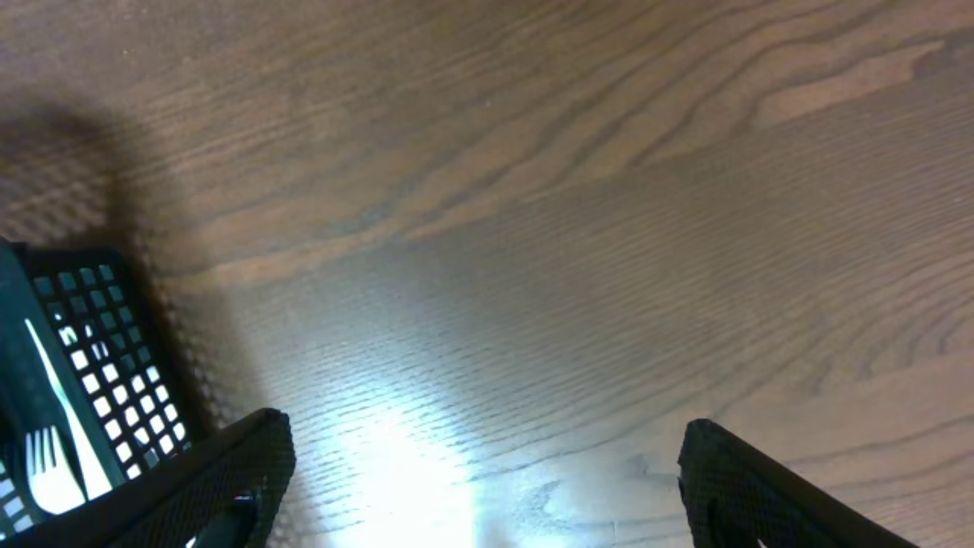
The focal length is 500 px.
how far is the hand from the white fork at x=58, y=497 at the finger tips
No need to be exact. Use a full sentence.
Right now, the white fork at x=58, y=497 is 34 centimetres from the gripper tips.
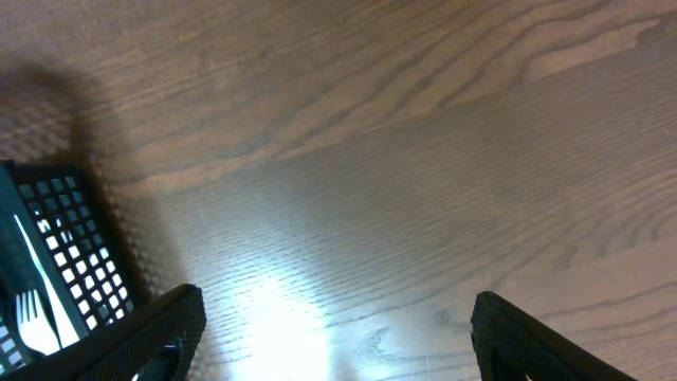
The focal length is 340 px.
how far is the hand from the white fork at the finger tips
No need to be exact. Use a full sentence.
Right now, the white fork is 34 centimetres from the gripper tips.
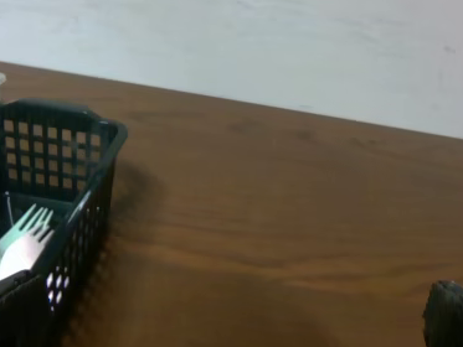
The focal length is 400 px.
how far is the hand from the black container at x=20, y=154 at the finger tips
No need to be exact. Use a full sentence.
Right now, the black container is 30 centimetres from the gripper tips.
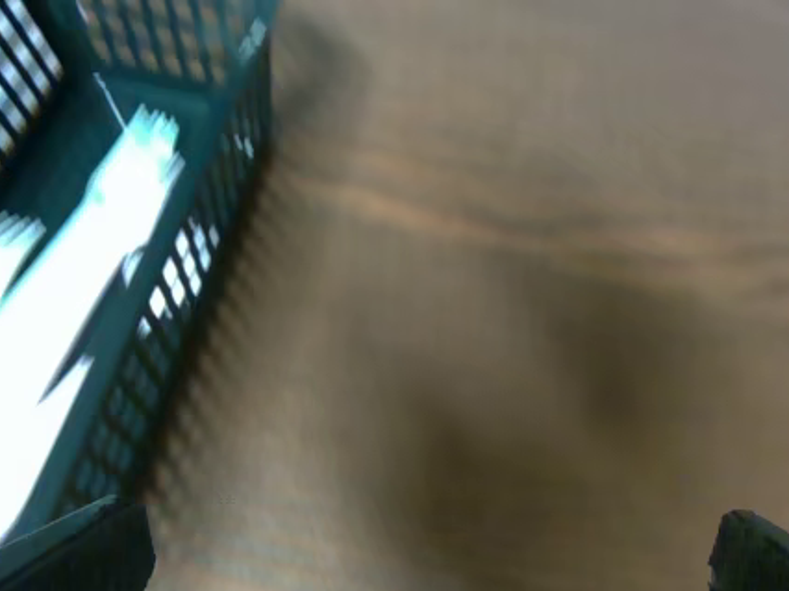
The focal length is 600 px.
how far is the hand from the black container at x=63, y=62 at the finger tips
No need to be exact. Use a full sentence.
Right now, the black container is 31 centimetres from the gripper tips.
